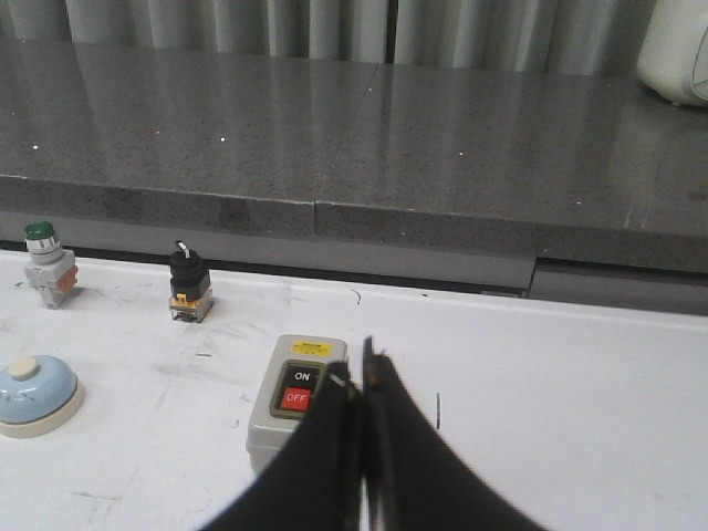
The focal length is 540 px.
[request] Looking at this photo, is the point at (263, 227) farther from the camera than the point at (216, 111)?
[reply] No
[request] Of the point at (431, 297) and the point at (115, 413), which has the smaller depth?
[reply] The point at (115, 413) is nearer.
[request] The point at (263, 227) is how far from the point at (431, 297)? Roughly is fine.
[reply] It's about 19 centimetres.
[request] In this image, is the point at (520, 299) over 70 centimetres away from the camera?
[reply] No
[request] The point at (520, 299) from the point at (166, 343), distance? Roughly is fine.
[reply] roughly 35 centimetres
[request] Camera distance of the point at (216, 167)? Roughly is fine.
[reply] Around 60 centimetres.
[request] distance from camera to the point at (166, 343)? Roughly is fine.
[reply] 49 centimetres.
[request] how far apart the point at (216, 167) and the point at (216, 111)
Roughly is fine.
[reply] Looks like 20 centimetres.
